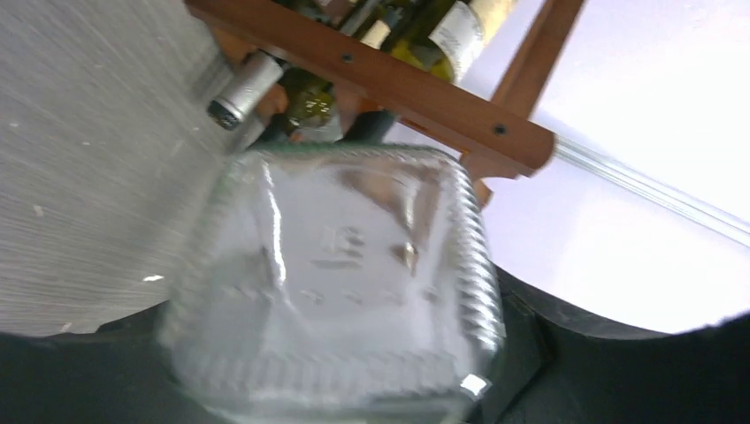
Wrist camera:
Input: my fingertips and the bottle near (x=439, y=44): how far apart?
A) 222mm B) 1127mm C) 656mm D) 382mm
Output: A) 222mm
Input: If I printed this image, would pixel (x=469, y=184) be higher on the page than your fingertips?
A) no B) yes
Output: B) yes
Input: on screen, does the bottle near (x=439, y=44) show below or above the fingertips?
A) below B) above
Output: B) above
